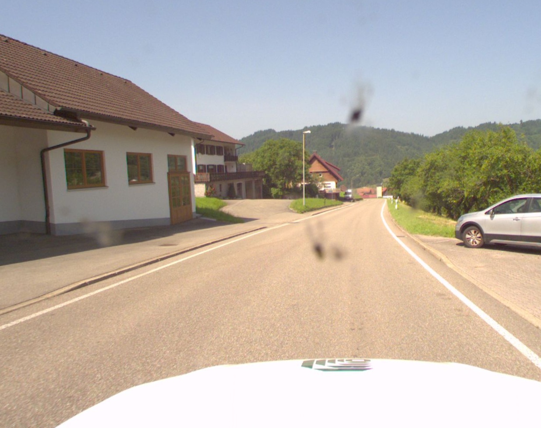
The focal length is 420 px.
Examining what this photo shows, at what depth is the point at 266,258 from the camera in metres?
11.1

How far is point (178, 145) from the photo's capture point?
84.2 ft

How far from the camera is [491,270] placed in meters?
8.43

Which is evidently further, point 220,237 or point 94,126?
point 94,126

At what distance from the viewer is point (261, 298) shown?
662cm

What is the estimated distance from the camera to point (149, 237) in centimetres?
1782

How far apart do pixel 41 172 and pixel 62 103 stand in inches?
97.4

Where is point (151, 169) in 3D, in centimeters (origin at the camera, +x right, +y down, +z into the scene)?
(-584, -229, 2266)

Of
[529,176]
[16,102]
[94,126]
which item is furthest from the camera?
[529,176]

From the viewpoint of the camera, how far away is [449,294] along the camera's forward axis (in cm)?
639

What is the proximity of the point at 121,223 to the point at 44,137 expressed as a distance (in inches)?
207

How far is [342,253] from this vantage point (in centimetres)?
1180

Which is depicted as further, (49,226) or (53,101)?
(49,226)

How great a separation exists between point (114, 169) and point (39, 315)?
13723 millimetres

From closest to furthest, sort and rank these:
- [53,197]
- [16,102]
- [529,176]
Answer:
[16,102] < [53,197] < [529,176]

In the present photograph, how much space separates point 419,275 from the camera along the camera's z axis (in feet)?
27.0

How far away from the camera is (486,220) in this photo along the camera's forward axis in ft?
36.7

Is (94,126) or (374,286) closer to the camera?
(374,286)

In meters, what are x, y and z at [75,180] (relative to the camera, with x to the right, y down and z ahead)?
(-7.16, -1.28, 17.21)

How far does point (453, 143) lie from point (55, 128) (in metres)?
25.1

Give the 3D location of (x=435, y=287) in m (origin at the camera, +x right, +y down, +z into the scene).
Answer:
(2.88, 1.25, 7.03)

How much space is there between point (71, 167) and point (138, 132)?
4991mm

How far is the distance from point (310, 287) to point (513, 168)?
18.7 m
